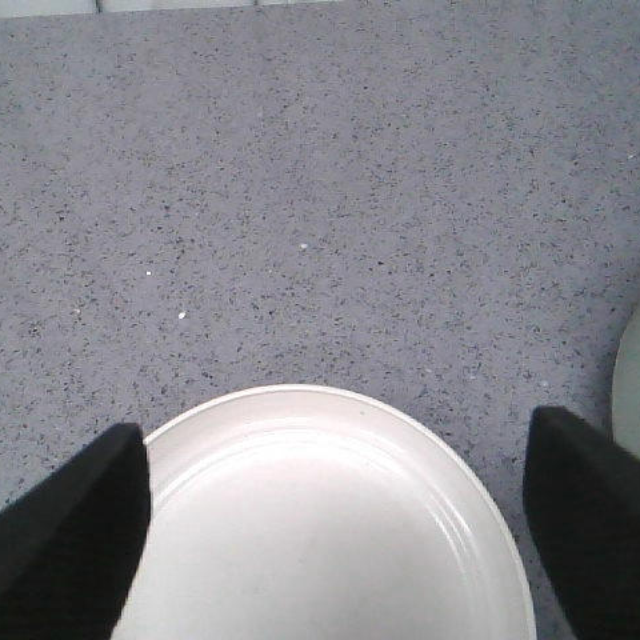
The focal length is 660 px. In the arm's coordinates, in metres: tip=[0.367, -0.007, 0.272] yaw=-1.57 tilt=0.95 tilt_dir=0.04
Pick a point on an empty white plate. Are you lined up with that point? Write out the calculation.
Empty white plate: at (324, 535)
Where the gripper would land if it went straight down: (341, 610)
Error right in the image ≈ -0.008 m
Error up in the image ≈ 0.031 m
Image right, in the arm's axes = (cos(yaw), sin(yaw)) = (cos(-1.57), sin(-1.57)) = (0.001, -1.000)
Image up, in the arm's axes = (-sin(yaw), cos(yaw)) = (1.000, 0.001)
Move = error right * image right + error up * image up = -0.008 * (0.001, -1.000) + 0.031 * (1.000, 0.001) = (0.031, 0.008) m
New position = tip + move = (0.367, -0.007) + (0.031, 0.008) = (0.398, 0.001) m
Distance to move = sqrt(0.031^2 + 0.008^2) = 0.032 m
Lined up (within 0.02 m)? 0.032 >= 0.02, so no
